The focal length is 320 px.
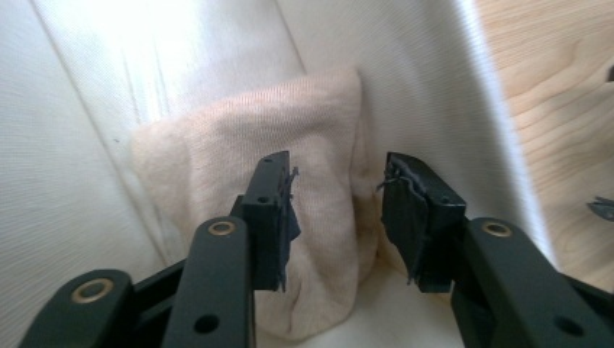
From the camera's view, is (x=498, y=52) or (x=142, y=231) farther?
(x=498, y=52)

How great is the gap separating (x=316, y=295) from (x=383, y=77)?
80mm

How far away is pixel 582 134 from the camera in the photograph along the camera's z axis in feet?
0.73

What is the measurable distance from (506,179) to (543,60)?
0.20 m

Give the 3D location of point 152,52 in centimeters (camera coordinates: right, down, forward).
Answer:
(-6.3, -5.0, 12.8)

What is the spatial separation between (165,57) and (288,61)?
53 millimetres

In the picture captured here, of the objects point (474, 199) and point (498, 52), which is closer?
point (474, 199)

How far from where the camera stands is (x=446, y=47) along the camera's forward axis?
71 mm

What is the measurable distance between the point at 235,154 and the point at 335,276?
5.8 cm

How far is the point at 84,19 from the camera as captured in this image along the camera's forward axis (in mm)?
122

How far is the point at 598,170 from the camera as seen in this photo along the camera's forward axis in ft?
0.75

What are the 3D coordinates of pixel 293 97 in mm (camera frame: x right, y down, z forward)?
(-5, -25, 102)

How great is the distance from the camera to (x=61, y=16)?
121mm

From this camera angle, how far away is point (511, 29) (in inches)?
7.87

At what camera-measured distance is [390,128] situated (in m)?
0.10

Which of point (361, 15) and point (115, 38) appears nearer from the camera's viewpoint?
point (361, 15)

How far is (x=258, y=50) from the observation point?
0.14 m

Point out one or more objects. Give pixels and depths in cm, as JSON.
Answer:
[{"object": "beige cloth", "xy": [217, 145], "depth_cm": 9.9}]
